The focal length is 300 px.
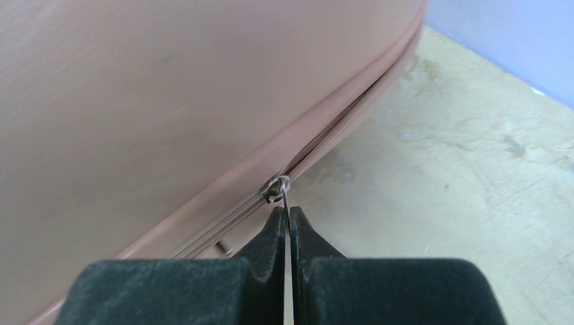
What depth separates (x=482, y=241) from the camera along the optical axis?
236 millimetres

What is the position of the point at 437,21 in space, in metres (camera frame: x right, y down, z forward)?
(0.153, -0.144, 0.298)

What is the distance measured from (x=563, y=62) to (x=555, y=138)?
6.7cm

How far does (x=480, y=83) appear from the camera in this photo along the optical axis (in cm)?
28.3

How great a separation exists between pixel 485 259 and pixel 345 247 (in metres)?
0.11

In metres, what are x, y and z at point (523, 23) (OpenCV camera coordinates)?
(0.205, -0.120, 0.251)

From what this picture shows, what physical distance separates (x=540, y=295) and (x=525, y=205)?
0.07m

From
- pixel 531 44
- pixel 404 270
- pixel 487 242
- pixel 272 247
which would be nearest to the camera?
pixel 404 270

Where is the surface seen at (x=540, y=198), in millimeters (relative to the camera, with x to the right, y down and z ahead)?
(218, 31, 247)

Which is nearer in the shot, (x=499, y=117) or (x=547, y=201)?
(x=547, y=201)

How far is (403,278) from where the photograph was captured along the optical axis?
0.107 ft

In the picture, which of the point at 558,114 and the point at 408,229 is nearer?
the point at 408,229

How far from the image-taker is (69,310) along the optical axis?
31 mm

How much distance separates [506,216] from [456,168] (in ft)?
0.18

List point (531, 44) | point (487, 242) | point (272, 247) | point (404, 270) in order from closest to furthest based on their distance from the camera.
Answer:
point (404, 270) < point (272, 247) < point (487, 242) < point (531, 44)

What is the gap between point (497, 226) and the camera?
0.24 m

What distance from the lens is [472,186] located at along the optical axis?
0.25 metres

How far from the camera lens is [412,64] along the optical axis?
290mm

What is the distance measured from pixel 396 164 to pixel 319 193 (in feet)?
0.24

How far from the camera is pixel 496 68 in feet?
0.95

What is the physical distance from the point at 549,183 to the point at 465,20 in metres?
0.17

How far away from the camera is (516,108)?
27.4 centimetres

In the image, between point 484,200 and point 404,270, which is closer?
point 404,270
